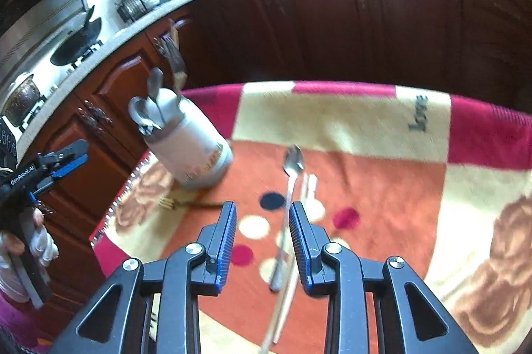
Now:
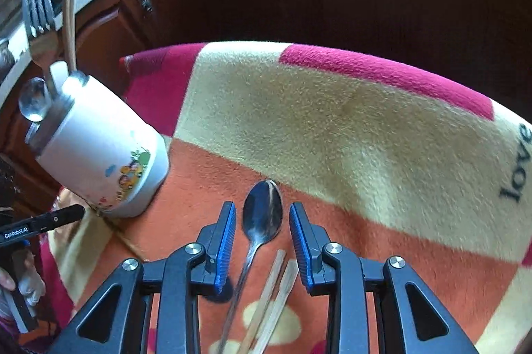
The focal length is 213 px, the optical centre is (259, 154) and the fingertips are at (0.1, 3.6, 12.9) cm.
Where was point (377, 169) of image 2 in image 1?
[342, 131]
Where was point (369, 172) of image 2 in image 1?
[339, 133]
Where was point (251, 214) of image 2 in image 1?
[288, 162]
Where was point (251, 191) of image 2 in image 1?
[286, 153]
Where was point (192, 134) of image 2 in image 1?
[245, 135]
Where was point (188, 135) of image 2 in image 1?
[242, 136]
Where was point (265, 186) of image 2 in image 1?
[293, 148]
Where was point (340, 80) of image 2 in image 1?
[319, 96]
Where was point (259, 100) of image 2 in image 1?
[283, 112]
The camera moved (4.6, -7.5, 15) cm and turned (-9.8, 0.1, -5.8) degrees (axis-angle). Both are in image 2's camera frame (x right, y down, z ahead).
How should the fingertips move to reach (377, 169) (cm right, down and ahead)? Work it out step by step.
Match in image 1: (342, 131)
Lens distortion: significant, but it mostly cancels in the depth
Without the rotation = (342, 131) rotated by (9.8, -0.1, 5.8) degrees = (348, 102)
Shift in y = 102 − 169 = -67 px
Pixels from centre = 102 − 154 = -52 px
Depth = (focal length × move down − pixels from centre × move ahead) / shift = (213 × (-7.5) − (-52) × 15) / (-67) = (-1597.5 − (-780)) / (-67) = -817.5 / (-67) = 12.2 cm
Right of the camera ≈ 7.6 cm
Down from the camera ≈ 1.0 cm
Offset = (right, down, depth) − fingertips = (7.6, 1.0, 12.2) − (0.1, 3.6, 12.9) = (7.5, -2.6, -0.7) cm
Would the fingertips close on that exact spot? no
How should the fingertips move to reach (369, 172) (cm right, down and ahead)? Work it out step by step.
Match in image 1: (339, 133)
Lens distortion: too large to triangulate
Depth ≈ 11.6 cm
Right of the camera ≈ 6.6 cm
Down from the camera ≈ 1.1 cm
Offset = (right, down, depth) − fingertips = (6.6, 1.1, 11.6) − (0.1, 3.6, 12.9) = (6.5, -2.5, -1.3) cm
Would the fingertips close on that exact spot? no
